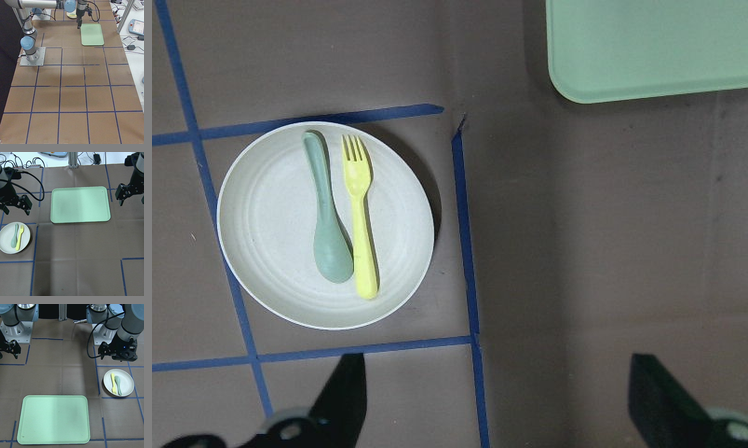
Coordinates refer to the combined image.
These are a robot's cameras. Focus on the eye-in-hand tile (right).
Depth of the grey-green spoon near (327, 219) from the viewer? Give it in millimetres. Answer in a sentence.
Relative to the camera, the grey-green spoon near (327, 219) sits at a depth of 418mm.
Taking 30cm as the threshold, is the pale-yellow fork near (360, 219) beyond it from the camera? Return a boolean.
true
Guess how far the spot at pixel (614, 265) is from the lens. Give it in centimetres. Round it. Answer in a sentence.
In this image, the depth of the spot at pixel (614, 265) is roughly 44cm.
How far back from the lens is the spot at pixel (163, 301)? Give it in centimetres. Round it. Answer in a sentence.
The camera sees the spot at pixel (163, 301) at a depth of 45cm.
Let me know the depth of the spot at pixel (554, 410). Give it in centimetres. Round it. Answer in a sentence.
The spot at pixel (554, 410) sits 49cm from the camera.
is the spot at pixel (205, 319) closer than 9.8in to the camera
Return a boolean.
false
